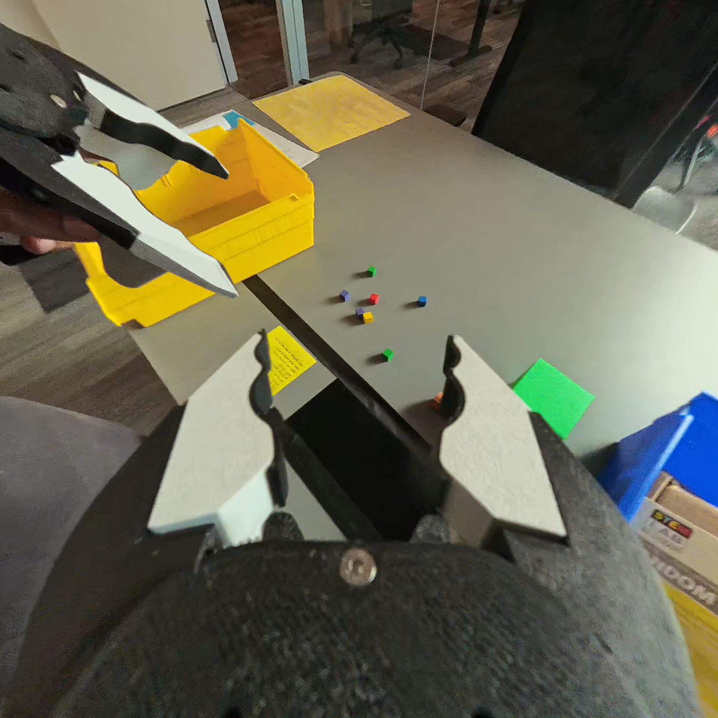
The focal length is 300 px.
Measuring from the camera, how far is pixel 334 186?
55.8 cm

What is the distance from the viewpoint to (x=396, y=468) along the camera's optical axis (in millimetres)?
319

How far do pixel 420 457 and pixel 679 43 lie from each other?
0.943 metres

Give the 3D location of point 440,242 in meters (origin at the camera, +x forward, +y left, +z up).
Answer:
(0.489, -0.133, 0.189)

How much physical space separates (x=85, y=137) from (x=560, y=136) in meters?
0.983

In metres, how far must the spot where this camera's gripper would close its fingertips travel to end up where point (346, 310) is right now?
0.273

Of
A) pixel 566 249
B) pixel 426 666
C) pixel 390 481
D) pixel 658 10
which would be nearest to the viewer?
pixel 426 666

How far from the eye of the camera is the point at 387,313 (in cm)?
41.9

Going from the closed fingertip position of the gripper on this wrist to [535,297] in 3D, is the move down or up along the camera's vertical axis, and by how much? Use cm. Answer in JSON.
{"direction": "up", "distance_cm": 7.5}

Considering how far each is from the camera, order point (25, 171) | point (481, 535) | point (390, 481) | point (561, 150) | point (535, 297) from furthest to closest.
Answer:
point (561, 150) → point (535, 297) → point (390, 481) → point (25, 171) → point (481, 535)

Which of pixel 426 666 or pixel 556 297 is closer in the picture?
pixel 426 666

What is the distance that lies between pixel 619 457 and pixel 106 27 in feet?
10.071

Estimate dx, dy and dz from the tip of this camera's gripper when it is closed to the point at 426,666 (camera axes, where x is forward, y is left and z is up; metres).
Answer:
(-0.113, -0.009, -0.055)

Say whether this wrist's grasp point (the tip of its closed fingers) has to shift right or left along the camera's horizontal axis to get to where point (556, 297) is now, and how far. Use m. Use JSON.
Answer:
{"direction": "right", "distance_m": 0.287}

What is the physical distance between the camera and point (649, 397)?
363mm

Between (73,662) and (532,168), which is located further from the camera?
(532,168)

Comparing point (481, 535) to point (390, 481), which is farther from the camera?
point (390, 481)

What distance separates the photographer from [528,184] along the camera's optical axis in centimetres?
57.0

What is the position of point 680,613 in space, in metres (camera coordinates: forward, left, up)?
(0.184, -0.196, -0.155)

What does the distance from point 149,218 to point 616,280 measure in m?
0.582

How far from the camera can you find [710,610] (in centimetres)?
18.0

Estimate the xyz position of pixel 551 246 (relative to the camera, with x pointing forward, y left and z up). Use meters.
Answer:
(0.488, -0.312, 0.183)

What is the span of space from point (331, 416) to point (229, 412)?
0.867 feet

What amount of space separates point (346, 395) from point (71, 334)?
149.9 centimetres

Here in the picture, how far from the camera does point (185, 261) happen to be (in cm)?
18.0

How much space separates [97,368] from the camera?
3.886 ft

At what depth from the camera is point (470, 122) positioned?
2.172 metres
